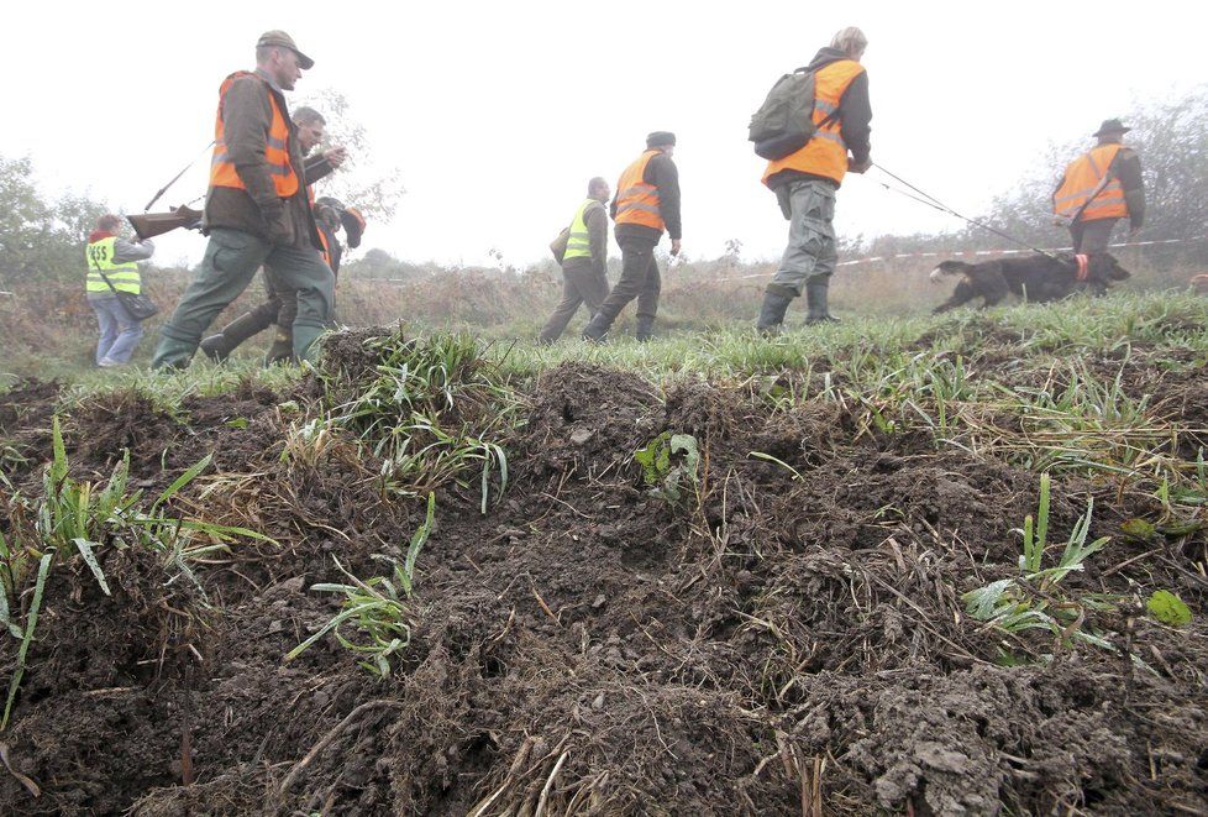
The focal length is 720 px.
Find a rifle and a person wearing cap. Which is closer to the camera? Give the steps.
Rifle: pixel (164, 221), depth ≈ 377.5 cm
Person wearing cap: pixel (256, 209), depth ≈ 325.4 cm
Depths: 325.4 < 377.5
Answer: person wearing cap
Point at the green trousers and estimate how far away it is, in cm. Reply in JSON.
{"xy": [232, 279], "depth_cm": 331.9}
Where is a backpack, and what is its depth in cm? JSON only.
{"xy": [786, 116], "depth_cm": 347.9}
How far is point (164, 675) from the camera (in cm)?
136.8
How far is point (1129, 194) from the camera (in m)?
5.41
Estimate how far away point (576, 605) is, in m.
1.53
